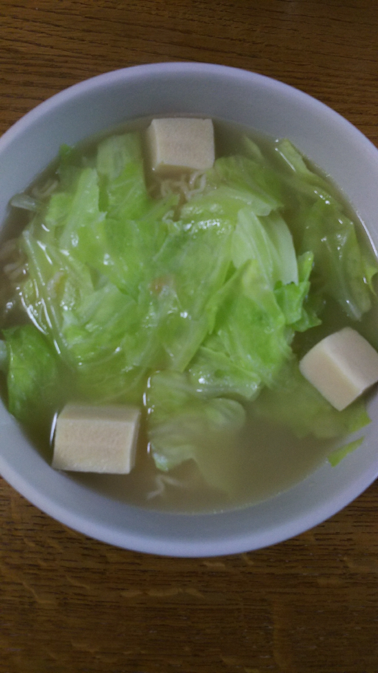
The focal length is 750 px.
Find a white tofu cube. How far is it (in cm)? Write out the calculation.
Position in the image: (96, 439)
Edges: (54, 444), (137, 433)
Size in the image = sqrt((137 - 54)**2 + (444 - 433)**2) = 84 px
Actual size ~ 3.6 cm
Distance = focal length * actual size / size in the image = 750 * 3.6 / 84 = 32.1 cm
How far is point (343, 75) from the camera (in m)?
0.362
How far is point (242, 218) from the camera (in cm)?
33.2
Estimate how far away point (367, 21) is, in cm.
37.0
